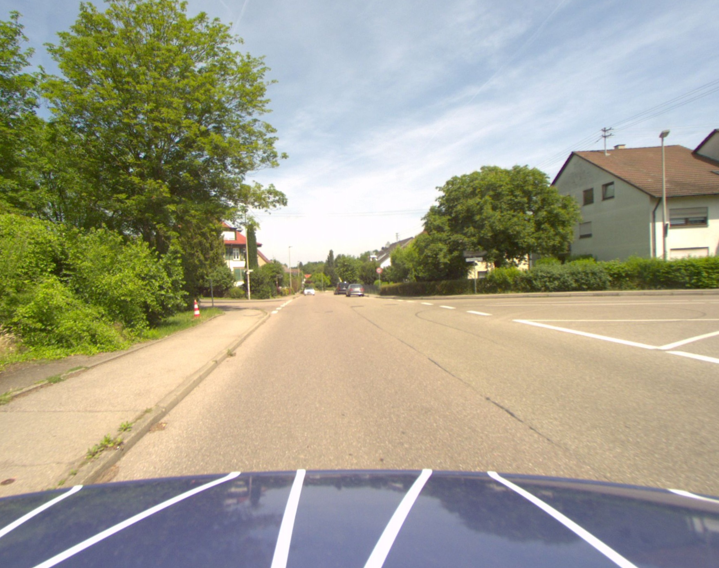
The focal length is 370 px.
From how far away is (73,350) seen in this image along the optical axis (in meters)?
6.52

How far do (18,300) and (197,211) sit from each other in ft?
35.4

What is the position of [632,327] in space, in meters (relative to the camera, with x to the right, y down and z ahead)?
(6.86, 1.14, 10.88)

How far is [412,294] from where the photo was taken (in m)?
31.8

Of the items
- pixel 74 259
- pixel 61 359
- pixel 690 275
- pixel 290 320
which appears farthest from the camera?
pixel 690 275

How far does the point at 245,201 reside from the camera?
17323 millimetres

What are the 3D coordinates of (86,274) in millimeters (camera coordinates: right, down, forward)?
(-6878, -235, 8368)

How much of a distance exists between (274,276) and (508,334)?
117ft

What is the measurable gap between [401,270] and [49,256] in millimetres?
41284

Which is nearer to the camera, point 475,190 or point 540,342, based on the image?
point 540,342

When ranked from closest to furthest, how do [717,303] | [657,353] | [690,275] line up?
[657,353], [717,303], [690,275]

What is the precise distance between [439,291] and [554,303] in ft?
34.1

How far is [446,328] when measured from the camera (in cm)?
1156

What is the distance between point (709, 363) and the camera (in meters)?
7.05

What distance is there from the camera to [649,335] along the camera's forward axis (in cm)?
979

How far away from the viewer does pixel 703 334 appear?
31.7 ft

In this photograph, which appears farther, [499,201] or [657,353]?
[499,201]

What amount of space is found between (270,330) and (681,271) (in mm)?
22140

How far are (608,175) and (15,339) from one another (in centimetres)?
3775

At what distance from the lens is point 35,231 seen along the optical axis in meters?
7.93

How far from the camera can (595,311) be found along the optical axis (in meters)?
14.7

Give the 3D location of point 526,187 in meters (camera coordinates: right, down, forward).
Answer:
(10.86, -6.47, 27.19)

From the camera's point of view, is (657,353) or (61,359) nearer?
(61,359)
